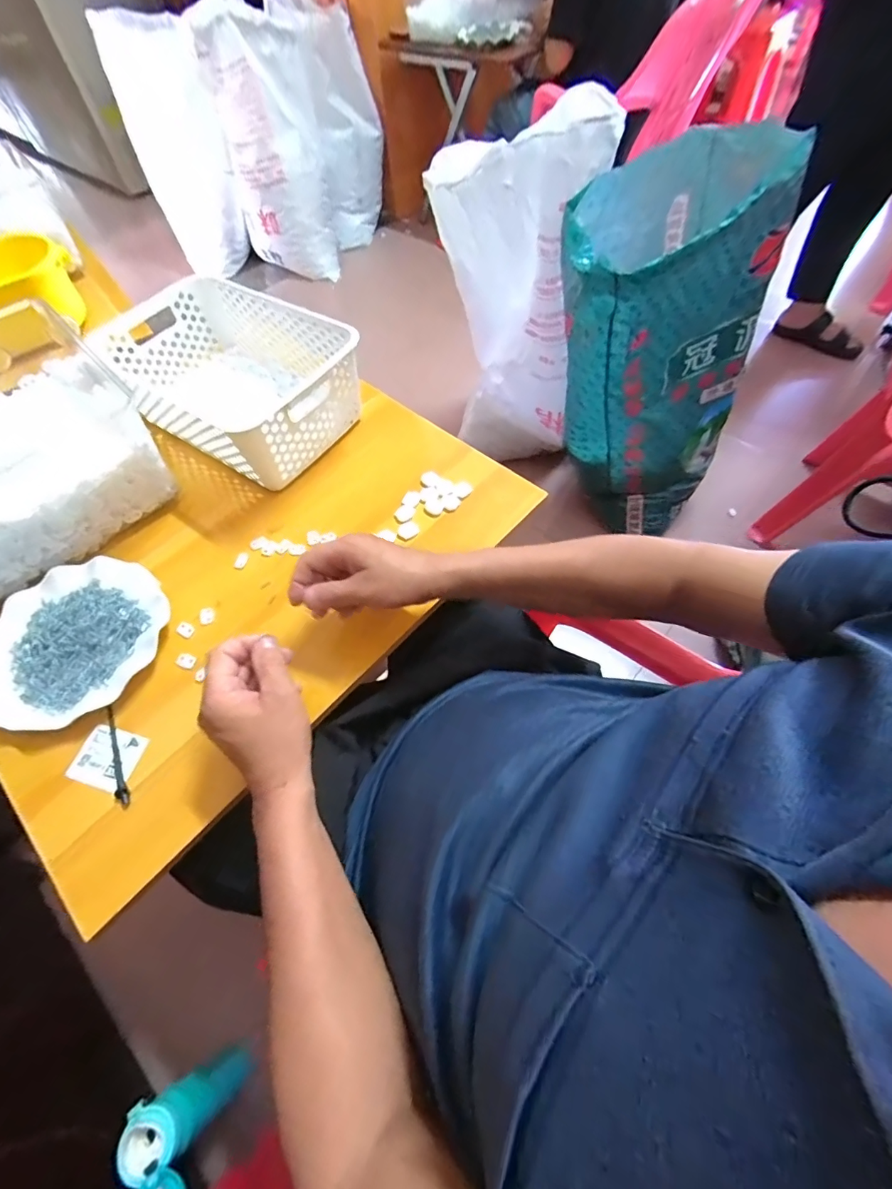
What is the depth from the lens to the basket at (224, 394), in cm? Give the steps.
Edge pixels: (130, 309), (347, 431)
Actual span parallel to the image plane ≈ 33.3 cm
Apparent span = √((347 − 130)² + (431 − 309)²) = 249 px
Focal length ≈ 460 px
Depth = focal length × actual span ÷ apparent span = 460 × 33.3 ÷ 249 = 61.5 cm
